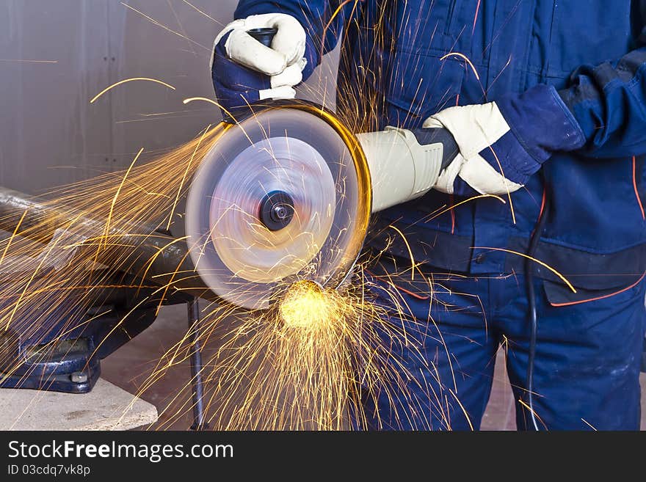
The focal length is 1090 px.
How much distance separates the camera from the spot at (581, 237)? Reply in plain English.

From the viewpoint of this photo, the spot at (581, 237) is 57.7 inches away.

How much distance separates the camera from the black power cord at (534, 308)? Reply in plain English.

From the viewpoint of this photo, the black power cord at (534, 308) is 57.7 inches away.

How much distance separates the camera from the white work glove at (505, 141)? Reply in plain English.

From the viewpoint of this photo, the white work glove at (505, 141) is 54.1 inches away.

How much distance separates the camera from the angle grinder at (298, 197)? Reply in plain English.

From the viewpoint of this photo, the angle grinder at (298, 197) is 51.1 inches away.

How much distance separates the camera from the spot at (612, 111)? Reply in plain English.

From the viewpoint of this photo, the spot at (612, 111) is 53.2 inches away.

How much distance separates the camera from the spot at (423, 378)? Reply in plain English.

From the viewpoint of this photo, the spot at (423, 378) is 61.1 inches away.

